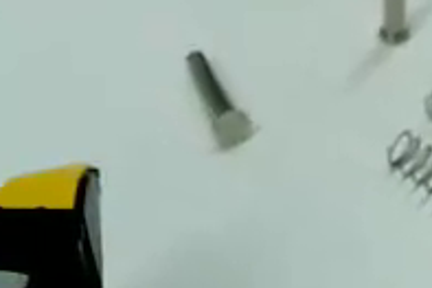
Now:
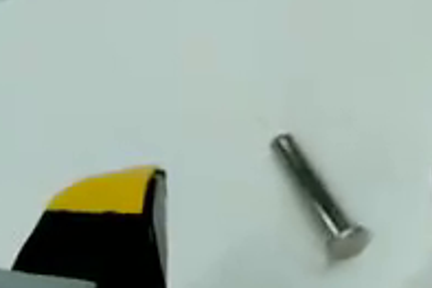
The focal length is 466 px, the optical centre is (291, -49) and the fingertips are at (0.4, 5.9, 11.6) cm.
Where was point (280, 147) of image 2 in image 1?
[191, 59]
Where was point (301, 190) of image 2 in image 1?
[203, 88]
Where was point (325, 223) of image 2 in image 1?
[212, 103]
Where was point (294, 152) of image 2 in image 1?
[202, 62]
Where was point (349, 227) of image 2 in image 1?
[233, 111]
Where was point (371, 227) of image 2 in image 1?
[258, 121]
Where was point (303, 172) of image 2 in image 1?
[207, 76]
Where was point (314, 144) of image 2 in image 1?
[222, 62]
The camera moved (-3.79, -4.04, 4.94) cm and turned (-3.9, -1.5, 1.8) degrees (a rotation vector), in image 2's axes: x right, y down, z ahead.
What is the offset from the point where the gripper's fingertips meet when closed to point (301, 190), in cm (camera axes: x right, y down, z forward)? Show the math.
Same point in image 1: (203, 88)
Lens distortion: too large to triangulate
Depth: about 16.2 cm
Right of the camera: about 0.4 cm
Down from the camera: about 9.1 cm
From the fingertips = (right, down, depth) - fingertips = (0.4, 9.1, 16.2) - (0.4, 5.9, 11.6) = (0.0, 3.2, 4.6) cm
Would closing now pinch that exact spot? no
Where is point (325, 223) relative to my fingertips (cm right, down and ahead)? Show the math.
Same point in image 1: (212, 103)
Lens distortion: too large to triangulate
Depth: about 14.6 cm
Right of the camera: about 1.2 cm
Down from the camera: about 9.7 cm
From the fingertips = (right, down, depth) - fingertips = (1.2, 9.7, 14.6) - (0.4, 5.9, 11.6) = (0.8, 3.8, 3.0) cm
Would closing now pinch that exact spot? no
